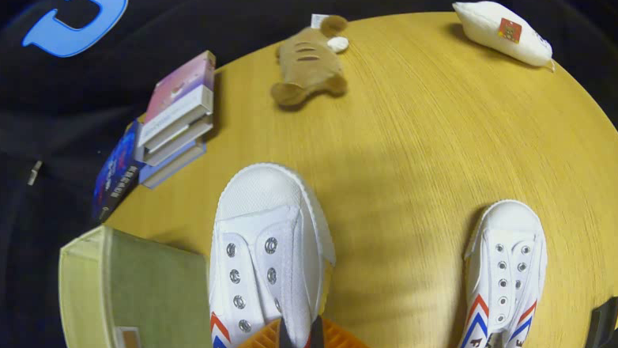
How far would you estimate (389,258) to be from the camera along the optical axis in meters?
0.26

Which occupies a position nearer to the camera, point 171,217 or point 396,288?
point 396,288

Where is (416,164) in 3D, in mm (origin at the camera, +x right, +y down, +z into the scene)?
(131, -18, 302)

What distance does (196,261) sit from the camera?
33.1cm

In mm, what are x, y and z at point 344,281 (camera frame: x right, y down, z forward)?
(42, 138, 268)

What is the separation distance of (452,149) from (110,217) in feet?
2.53

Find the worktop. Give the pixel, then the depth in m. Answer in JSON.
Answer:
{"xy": [408, 164], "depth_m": 0.306}

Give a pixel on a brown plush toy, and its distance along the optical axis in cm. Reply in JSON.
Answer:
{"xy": [310, 65], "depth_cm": 38.9}

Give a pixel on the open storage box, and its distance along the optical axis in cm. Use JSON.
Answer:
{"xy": [133, 314], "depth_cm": 18.6}

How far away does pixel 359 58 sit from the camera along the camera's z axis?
444 mm

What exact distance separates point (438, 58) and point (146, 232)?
26.49 inches

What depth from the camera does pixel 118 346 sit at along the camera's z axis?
5.70 inches

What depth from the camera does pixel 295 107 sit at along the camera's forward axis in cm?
43.6

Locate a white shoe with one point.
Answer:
(266, 243)

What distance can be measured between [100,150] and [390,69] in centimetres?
117.5

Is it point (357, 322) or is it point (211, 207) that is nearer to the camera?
point (357, 322)

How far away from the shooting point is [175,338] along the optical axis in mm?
217

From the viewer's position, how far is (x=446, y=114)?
1.045ft

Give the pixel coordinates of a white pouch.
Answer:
(503, 33)

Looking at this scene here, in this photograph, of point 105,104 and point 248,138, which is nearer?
point 248,138

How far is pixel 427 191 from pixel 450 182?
0.03 meters

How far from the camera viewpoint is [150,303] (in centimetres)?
21.7
